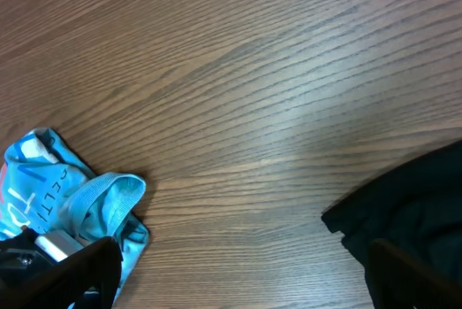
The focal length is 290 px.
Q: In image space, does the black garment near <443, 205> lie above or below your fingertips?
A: Above.
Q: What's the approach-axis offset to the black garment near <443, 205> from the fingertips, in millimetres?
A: 132 mm.
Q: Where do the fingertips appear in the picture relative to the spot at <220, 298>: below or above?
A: Above.
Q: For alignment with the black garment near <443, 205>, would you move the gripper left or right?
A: Right.
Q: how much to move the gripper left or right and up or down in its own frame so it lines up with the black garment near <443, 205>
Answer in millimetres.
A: Right: 173 mm and down: 76 mm.
